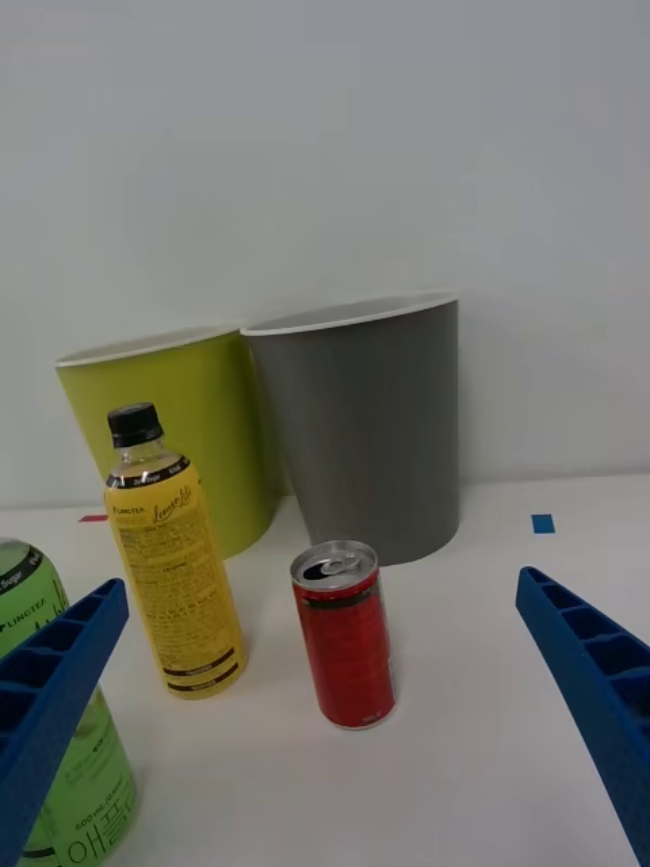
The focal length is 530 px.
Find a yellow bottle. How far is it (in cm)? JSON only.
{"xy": [172, 569], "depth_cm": 33.8}
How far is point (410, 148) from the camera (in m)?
0.525
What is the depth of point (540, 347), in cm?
56.3
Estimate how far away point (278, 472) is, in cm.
65.7
